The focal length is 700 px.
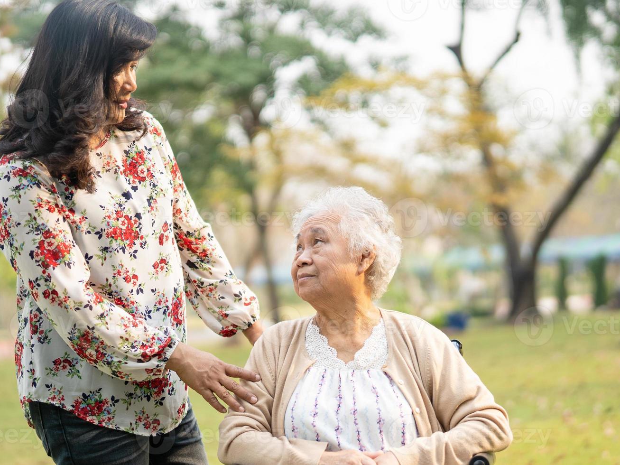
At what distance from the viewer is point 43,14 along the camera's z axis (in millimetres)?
14019

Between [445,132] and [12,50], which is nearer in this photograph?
[12,50]

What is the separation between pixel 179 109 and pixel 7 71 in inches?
245

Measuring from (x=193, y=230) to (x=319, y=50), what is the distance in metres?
13.9

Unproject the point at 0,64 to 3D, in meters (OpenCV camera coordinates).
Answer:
(-4.05, -2.19, 9.21)

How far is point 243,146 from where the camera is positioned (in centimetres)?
1662

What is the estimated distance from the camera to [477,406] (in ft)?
6.81

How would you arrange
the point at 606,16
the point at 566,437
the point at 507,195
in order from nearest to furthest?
the point at 566,437 < the point at 606,16 < the point at 507,195

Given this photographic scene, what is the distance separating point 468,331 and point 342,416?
1370 cm

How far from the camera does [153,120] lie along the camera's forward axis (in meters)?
2.18

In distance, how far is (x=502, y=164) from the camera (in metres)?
14.6

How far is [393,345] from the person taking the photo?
223cm

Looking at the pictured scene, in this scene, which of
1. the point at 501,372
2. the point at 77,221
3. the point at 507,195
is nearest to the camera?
the point at 77,221

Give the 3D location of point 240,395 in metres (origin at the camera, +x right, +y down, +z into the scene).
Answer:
(-0.21, 0.48, 2.09)

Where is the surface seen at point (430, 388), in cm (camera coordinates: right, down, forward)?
(37, 48, 217)

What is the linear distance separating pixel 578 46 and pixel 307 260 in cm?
1190

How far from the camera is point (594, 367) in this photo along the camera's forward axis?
28.0ft

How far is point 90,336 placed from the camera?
1.76 meters

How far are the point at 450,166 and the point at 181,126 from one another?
20.2 feet

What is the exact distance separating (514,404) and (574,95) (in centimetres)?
812

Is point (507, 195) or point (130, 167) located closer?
point (130, 167)

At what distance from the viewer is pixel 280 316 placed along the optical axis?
15.5 m

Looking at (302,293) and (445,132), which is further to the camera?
(445,132)
